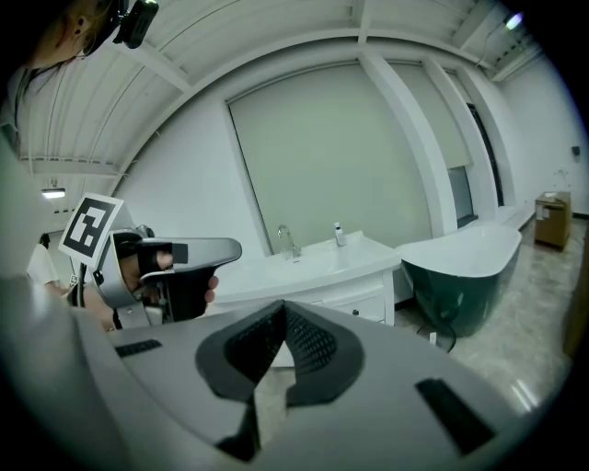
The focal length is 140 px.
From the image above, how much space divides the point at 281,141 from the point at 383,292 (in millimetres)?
1310

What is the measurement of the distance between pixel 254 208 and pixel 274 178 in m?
0.32

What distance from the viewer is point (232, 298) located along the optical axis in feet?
2.07

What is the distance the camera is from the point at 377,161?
966 millimetres

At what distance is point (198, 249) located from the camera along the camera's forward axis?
0.12 metres

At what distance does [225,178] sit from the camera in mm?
1060

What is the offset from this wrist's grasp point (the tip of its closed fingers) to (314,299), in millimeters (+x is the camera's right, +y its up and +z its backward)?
(116, -238, -484)

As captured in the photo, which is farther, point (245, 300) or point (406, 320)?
point (406, 320)

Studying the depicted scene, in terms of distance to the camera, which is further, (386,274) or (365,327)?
(386,274)

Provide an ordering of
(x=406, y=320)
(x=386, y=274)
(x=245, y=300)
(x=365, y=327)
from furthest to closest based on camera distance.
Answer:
(x=406, y=320)
(x=245, y=300)
(x=386, y=274)
(x=365, y=327)

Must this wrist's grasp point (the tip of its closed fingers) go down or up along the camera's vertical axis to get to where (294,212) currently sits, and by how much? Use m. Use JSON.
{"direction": "up", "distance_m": 0.241}

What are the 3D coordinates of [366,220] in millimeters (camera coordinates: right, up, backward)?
(632, 124, -1059)

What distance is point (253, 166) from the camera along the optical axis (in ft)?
3.80

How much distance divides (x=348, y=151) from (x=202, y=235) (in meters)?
1.49

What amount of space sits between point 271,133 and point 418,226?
1561 mm

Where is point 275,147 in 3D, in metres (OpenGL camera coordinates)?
(-0.129, 0.770, -1.097)

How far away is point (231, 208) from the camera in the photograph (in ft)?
3.57

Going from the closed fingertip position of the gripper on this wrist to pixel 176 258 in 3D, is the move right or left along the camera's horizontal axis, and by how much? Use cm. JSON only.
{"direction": "left", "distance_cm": 10.2}

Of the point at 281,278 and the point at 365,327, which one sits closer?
the point at 365,327

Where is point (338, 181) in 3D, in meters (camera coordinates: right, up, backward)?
(0.390, 0.437, -1.054)

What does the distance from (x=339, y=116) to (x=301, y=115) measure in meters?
0.33

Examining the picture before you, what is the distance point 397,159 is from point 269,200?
46.29 inches

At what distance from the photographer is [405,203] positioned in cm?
97.4

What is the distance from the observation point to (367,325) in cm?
6.3

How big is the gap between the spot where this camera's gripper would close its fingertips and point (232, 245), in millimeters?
82

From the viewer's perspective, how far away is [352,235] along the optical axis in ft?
3.08

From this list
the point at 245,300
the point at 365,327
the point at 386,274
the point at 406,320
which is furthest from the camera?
the point at 406,320
